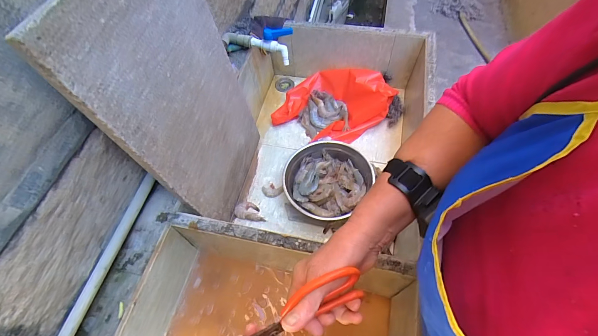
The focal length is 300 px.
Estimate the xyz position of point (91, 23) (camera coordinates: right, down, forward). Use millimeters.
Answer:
(-241, -168, 349)

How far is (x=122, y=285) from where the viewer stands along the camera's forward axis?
0.531 m

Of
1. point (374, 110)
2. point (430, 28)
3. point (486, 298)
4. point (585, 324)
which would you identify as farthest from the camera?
point (430, 28)

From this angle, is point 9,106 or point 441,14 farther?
point 441,14

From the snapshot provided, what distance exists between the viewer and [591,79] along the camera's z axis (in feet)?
0.594

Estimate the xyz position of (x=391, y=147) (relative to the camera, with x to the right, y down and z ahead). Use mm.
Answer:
(275, -60, 887)

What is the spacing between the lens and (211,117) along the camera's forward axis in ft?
2.059

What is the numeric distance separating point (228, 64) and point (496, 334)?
25.78 inches

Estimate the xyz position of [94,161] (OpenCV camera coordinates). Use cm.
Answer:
(-31.4, -1.1, 46.2)

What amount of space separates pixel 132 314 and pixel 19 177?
0.926 ft

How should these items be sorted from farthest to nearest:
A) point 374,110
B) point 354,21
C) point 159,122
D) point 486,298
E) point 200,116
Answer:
point 354,21
point 374,110
point 200,116
point 159,122
point 486,298

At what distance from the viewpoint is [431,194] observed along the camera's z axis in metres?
0.342

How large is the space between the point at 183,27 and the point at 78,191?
31.1 cm

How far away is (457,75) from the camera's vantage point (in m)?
1.940

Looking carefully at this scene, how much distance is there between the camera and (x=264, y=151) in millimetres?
871

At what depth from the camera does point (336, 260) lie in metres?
0.315

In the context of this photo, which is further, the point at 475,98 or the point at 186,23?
the point at 186,23

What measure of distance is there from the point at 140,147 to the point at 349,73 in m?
0.646

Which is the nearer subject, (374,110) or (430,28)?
(374,110)

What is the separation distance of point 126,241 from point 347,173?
1.711 feet

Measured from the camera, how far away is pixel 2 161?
34.5 cm

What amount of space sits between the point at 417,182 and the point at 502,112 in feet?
0.346

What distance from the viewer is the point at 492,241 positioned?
21.5 cm
